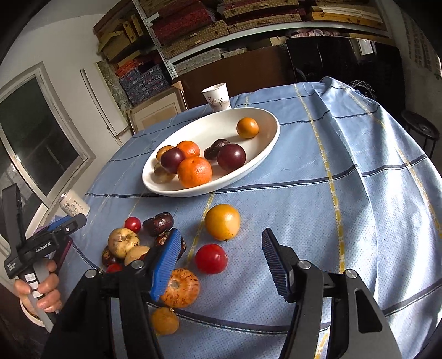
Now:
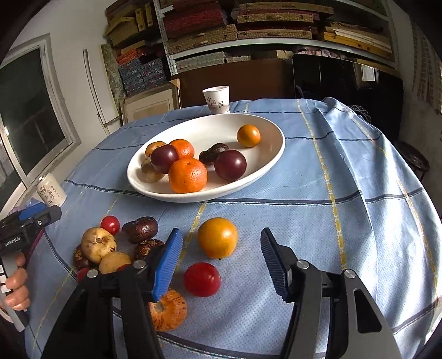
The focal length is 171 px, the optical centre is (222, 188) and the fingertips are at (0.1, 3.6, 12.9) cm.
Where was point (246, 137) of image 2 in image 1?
[244, 130]
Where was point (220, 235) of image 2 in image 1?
[223, 220]
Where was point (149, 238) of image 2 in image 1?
[166, 230]
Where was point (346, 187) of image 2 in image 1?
[342, 163]
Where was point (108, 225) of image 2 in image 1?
[131, 225]
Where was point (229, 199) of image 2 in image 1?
[233, 188]
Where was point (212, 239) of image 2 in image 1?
[216, 224]
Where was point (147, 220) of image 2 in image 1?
[163, 215]
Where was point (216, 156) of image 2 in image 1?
[218, 151]
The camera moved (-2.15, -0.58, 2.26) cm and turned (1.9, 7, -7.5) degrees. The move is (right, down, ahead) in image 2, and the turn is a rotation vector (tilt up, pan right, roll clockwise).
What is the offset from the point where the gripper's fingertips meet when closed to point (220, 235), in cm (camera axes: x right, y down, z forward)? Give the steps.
In image 1: (223, 220)
Lens distortion: small
Corrected for the turn = (223, 220) rotated by (-1.9, -7, 7.5) degrees = (197, 225)
Parallax in x = 197 - 220 = -23 px
Pixels from centre = 197 - 222 = -25 px
Depth = (focal length × move right - pixels from centre × move ahead) / parallax = (171 × (-2.15) - (-25) × 2.26) / (-23) = (-367.65 - (-56.5)) / (-23) = -311.15 / (-23) = 13.5 cm
Right of the camera ≈ -0.1 cm
Down from the camera ≈ 3.9 cm
From the fingertips = (right, down, depth) - fingertips = (-0.1, 3.9, 13.5) - (0.1, 3.6, 12.9) = (-0.2, 0.3, 0.6) cm
Between the fingers? maybe
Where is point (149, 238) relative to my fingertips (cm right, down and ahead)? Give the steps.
In image 1: (166, 230)
Lens distortion: too large to triangulate
Estimated depth ≈ 16.1 cm
Right of the camera ≈ -7.6 cm
Down from the camera ≈ 5.2 cm
From the fingertips = (right, down, depth) - fingertips = (-7.6, 5.2, 16.1) - (0.1, 3.6, 12.9) = (-7.7, 1.6, 3.2) cm
Between the fingers? no
